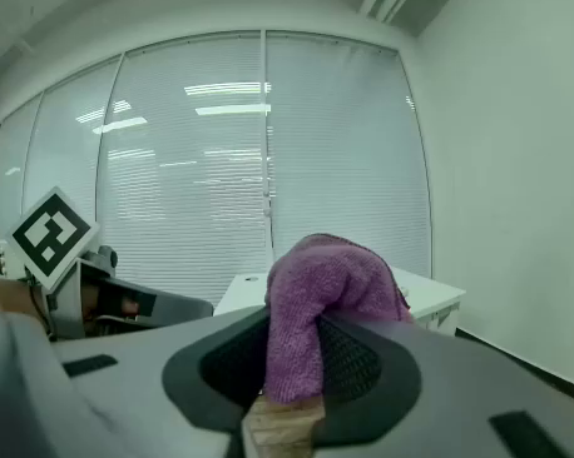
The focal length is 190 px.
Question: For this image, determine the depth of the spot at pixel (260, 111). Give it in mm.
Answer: 958 millimeters

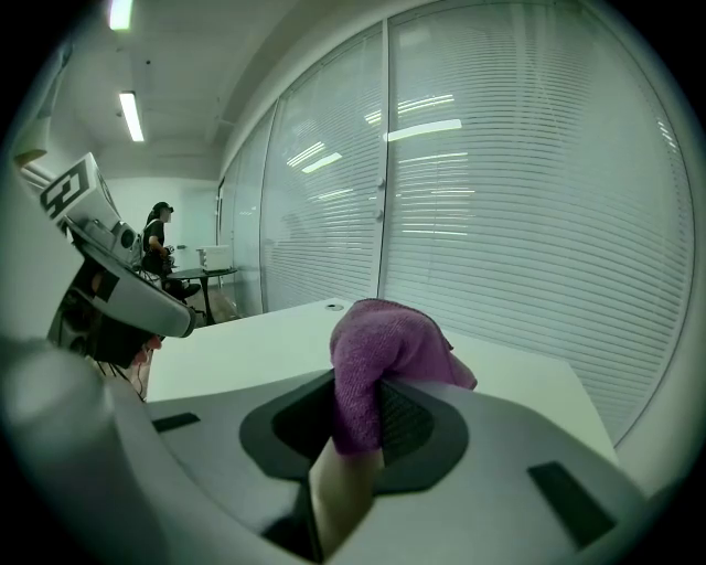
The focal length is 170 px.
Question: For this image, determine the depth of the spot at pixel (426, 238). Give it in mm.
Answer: 467 millimeters

